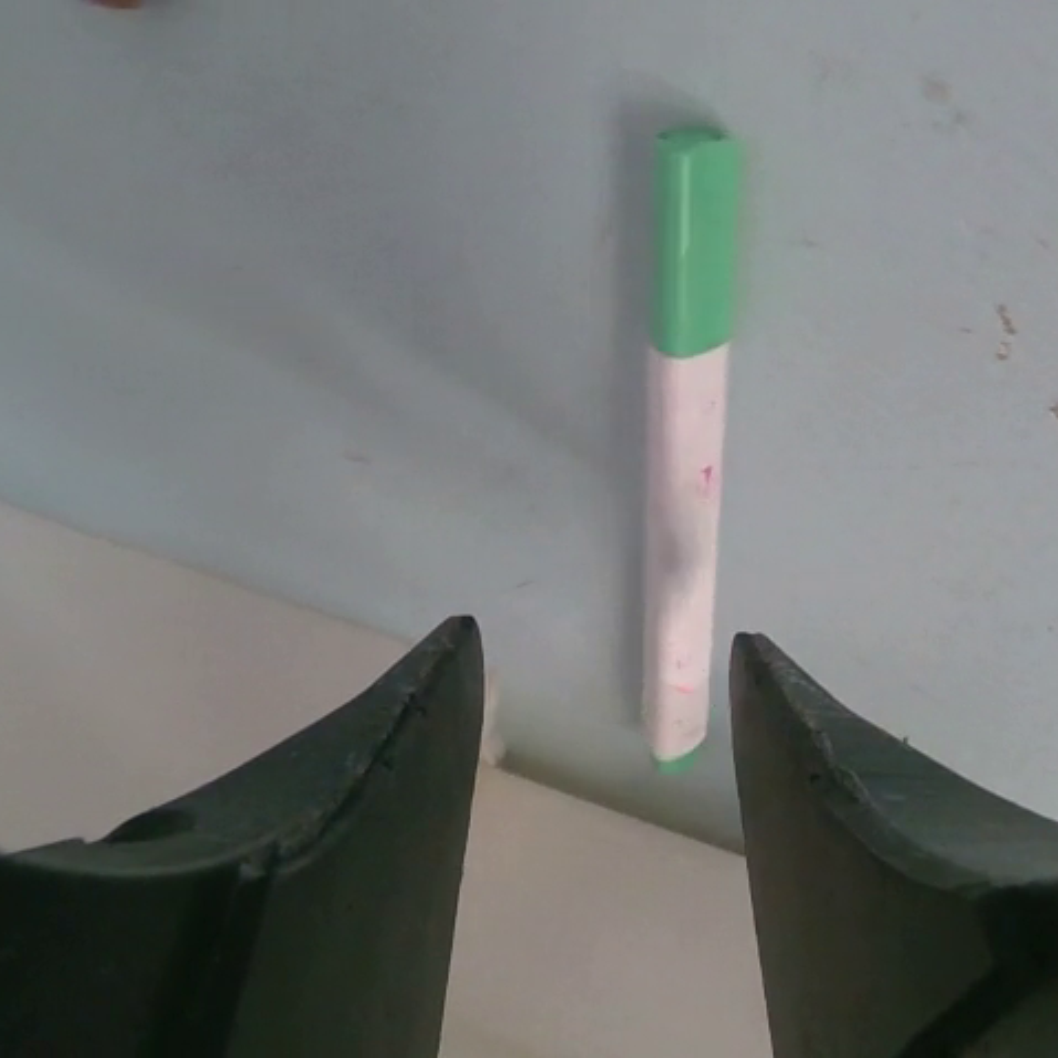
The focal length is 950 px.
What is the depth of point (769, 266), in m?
0.139
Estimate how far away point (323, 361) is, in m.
0.173
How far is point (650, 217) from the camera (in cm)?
13.7
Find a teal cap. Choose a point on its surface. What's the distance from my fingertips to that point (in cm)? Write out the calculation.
Where the fingertips would meet: pixel (599, 645), depth ~ 14.9 cm
Teal cap: pixel (699, 153), depth ~ 12.6 cm
Forward = object depth - fingertip depth = 12.6 - 14.9 = -2.3 cm
Right of the fingertips ~ 1.3 cm
Down from the fingertips ~ -6.8 cm
Distance = sqrt(forward**2 + right**2 + down**2) = sqrt((-2.3)**2 + 1.3**2 + (-6.8)**2) = 7.3 cm
